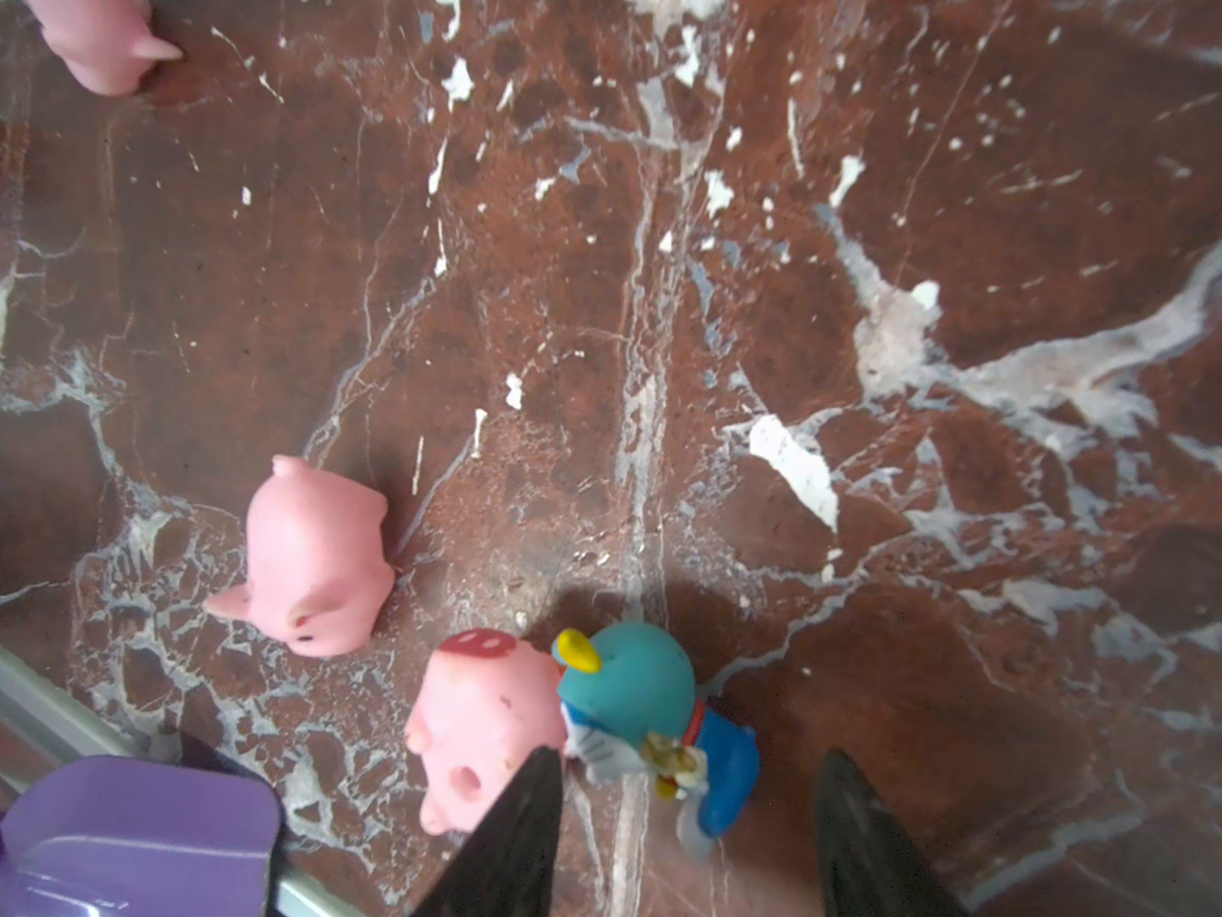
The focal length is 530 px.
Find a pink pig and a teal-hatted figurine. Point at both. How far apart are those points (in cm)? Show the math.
Pink pig: pixel (312, 596), depth ≈ 12.8 cm
Teal-hatted figurine: pixel (640, 723), depth ≈ 10.1 cm
Difference in the image plane ≈ 8.3 cm
Depth difference = 12.8 − 10.1 = 2.7 cm
Straight-line distance = √(difference in the image plane² + depth difference²) = √(8.3² + 2.7²) = 8.7 cm
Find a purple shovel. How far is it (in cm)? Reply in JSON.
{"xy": [135, 849], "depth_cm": 15.4}
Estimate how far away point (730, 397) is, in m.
0.12
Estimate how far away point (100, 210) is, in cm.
19.1
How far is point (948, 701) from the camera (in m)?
0.11
